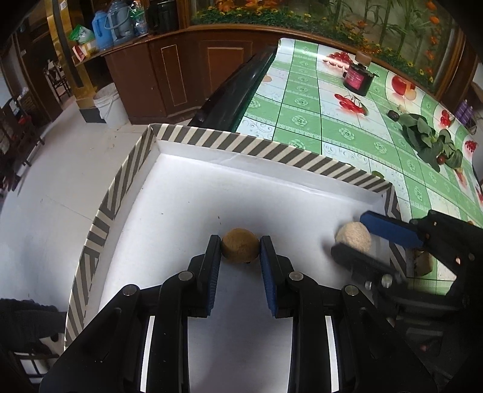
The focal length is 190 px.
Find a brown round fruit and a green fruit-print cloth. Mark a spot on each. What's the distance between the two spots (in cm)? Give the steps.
Brown round fruit: pixel (241, 248), depth ≈ 11.1 cm
Green fruit-print cloth: pixel (347, 121), depth ≈ 22.7 cm
Offset in the image plane ≈ 21.5 cm
Depth offset = 22.7 - 11.1 = 11.6 cm
Total distance = sqrt(offset in the image plane^2 + depth offset^2) = sqrt(21.5^2 + 11.6^2) = 24.4 cm
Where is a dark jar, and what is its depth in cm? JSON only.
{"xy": [359, 77], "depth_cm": 25.1}
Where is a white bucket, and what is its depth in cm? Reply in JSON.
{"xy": [110, 105], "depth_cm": 112.6}
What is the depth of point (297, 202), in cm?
15.0
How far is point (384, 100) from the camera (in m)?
0.295
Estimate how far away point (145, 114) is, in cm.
122.9
